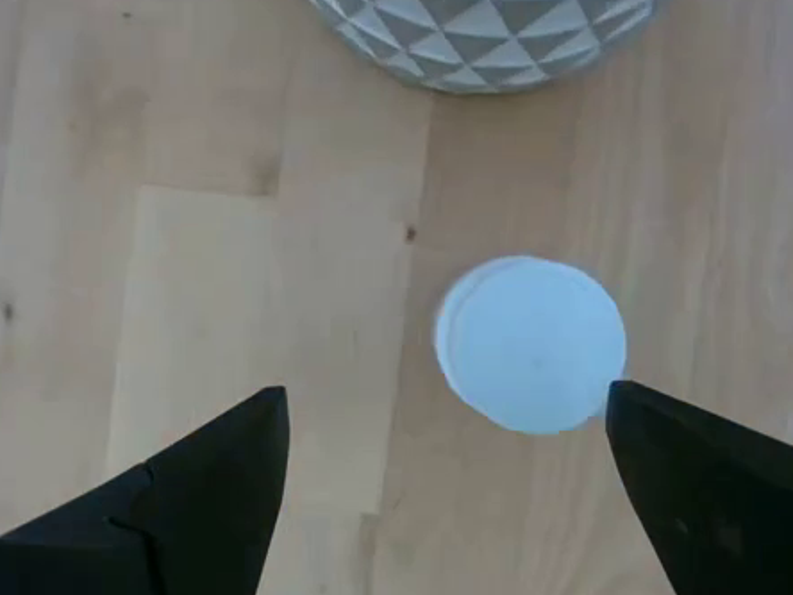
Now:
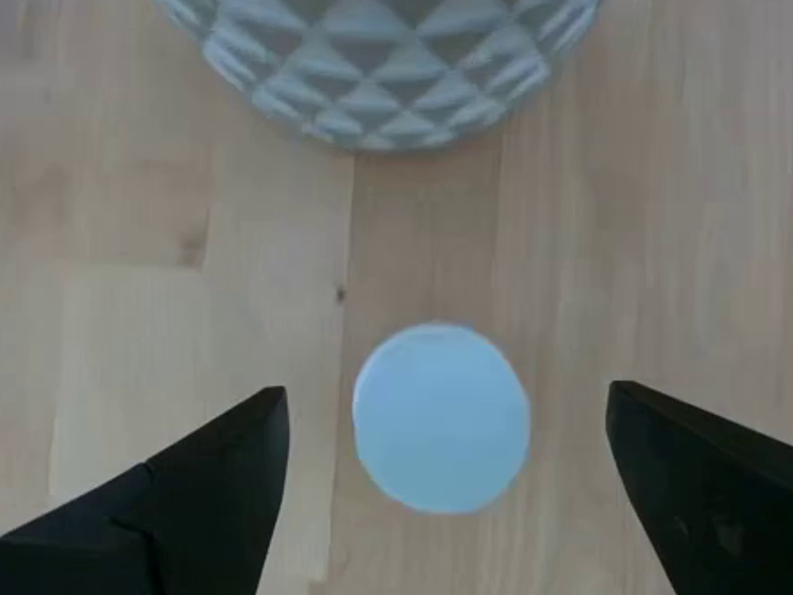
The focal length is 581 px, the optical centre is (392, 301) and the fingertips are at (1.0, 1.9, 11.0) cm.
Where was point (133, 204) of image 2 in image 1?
[206, 130]
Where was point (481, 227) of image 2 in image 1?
[553, 174]
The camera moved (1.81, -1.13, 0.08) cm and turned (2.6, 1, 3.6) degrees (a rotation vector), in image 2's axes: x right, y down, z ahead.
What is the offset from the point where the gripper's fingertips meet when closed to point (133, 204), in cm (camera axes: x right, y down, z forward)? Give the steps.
Match in image 1: (206, 130)
Lens distortion: small
With the camera's turn undone = (206, 130) rotated by (-2.6, -1, -3.6) degrees = (188, 170)
Shift in x = 188 - 133 = 55 px
Pixels from centre = 188 - 392 = -204 px
Depth = (focal length * move right - pixels from centre * move ahead) / shift = (581 * 1.81 - (-204) * 0.08) / 55 = (1051.61 - (-16.32)) / 55 = 1067.93 / 55 = 19.4 cm
Right of the camera = (x - centre x) * depth / focal length = (133 - 392) * 19.4 / 581 = -8.6 cm
Down from the camera = (y - centre y) * depth / focal length = (204 - 301) * 19.4 / 581 = -3.2 cm
Offset = (right, down, depth) - fingertips = (-8.6, -3.2, 19.4) - (1.0, 1.9, 11.0) = (-9.6, -5.1, 8.4) cm
Between the fingers? no
